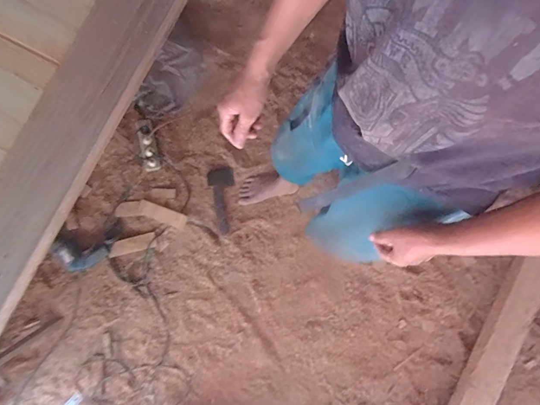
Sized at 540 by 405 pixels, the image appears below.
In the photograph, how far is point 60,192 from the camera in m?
0.46

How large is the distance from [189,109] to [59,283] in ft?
2.69

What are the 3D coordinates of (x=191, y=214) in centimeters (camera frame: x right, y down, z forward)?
(-31.4, 4.7, 126.2)

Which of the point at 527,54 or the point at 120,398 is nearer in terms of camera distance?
the point at 527,54

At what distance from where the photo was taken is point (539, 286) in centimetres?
124.0

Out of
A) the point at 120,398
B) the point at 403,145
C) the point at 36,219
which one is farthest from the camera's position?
the point at 120,398

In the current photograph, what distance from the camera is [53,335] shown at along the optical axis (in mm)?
1125

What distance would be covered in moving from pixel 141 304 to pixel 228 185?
564mm

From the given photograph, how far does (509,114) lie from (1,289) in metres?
0.61

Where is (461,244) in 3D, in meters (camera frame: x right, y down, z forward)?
(0.250, 0.055, 0.460)

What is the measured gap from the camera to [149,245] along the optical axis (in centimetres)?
122.6

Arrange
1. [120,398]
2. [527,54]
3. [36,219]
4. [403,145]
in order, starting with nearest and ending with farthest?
[527,54] → [403,145] → [36,219] → [120,398]

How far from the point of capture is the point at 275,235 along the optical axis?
50.79 inches

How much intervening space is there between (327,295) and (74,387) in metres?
0.97

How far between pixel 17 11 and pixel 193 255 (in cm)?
91.4

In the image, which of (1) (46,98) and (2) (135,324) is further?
(2) (135,324)

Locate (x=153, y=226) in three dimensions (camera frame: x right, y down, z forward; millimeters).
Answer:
(-454, 92, 1229)

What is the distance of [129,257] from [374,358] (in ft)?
3.29

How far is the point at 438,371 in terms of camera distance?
4.212 feet

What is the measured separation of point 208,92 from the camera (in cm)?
132.1

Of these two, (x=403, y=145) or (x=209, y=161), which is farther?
(x=209, y=161)

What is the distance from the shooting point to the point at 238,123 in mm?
588

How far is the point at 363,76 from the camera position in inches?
12.89
